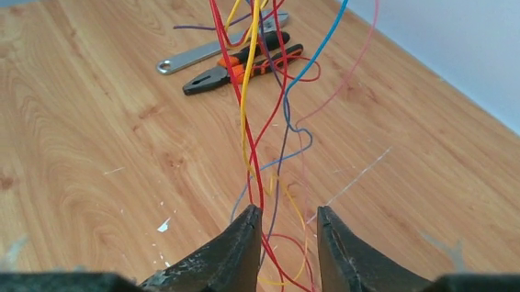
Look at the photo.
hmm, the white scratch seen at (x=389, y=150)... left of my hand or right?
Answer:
Should be right.
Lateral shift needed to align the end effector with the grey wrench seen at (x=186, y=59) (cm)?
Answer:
About 14.6 cm to the left.
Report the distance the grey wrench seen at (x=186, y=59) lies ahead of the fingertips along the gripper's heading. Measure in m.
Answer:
Something like 0.374 m.
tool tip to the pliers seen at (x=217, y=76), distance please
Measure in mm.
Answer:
It's 383 mm.
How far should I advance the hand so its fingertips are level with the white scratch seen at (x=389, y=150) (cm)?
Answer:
Close to 23.9 cm.
